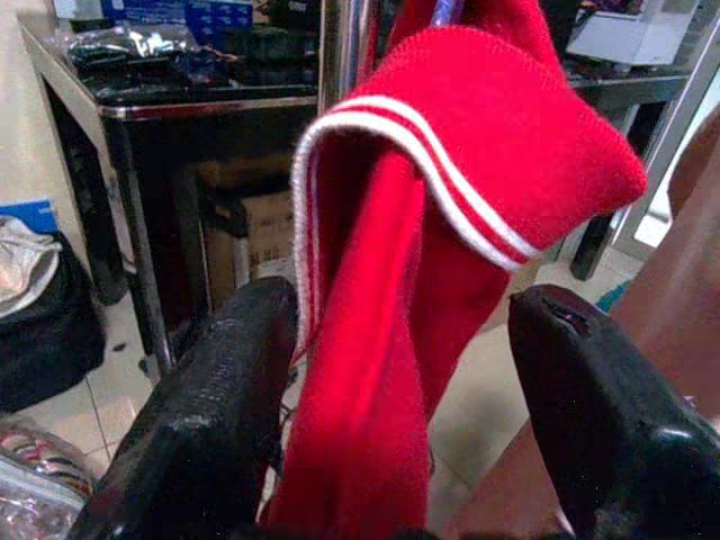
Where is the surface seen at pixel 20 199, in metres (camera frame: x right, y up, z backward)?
(-0.826, 0.171, -1.095)

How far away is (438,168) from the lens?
8.4 centimetres

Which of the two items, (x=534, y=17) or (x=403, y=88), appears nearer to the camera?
(x=403, y=88)

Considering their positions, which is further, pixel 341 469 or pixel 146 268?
pixel 146 268

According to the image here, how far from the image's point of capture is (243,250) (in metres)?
0.922

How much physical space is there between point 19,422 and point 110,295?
0.452 m

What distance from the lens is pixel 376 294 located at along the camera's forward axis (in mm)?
74

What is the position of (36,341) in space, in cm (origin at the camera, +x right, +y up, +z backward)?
(-64.6, -14.1, -89.8)

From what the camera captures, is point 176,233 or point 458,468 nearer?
point 176,233

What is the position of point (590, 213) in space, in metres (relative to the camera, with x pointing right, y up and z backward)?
(0.053, 0.013, -0.106)

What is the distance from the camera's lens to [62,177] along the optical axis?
44.24 inches

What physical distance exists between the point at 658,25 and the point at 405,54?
1.203 metres

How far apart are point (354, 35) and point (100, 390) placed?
1069 millimetres

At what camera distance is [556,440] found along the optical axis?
8.1 centimetres

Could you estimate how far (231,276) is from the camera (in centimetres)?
98.0

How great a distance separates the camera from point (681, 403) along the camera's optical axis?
0.063 meters

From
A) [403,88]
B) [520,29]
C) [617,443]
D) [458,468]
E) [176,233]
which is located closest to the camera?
[617,443]

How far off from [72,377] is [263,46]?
0.792 metres

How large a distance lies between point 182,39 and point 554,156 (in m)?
0.633

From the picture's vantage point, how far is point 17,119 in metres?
1.020

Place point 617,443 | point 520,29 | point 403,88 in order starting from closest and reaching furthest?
point 617,443, point 403,88, point 520,29

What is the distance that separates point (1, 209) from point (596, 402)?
136.1cm

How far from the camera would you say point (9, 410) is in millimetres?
911
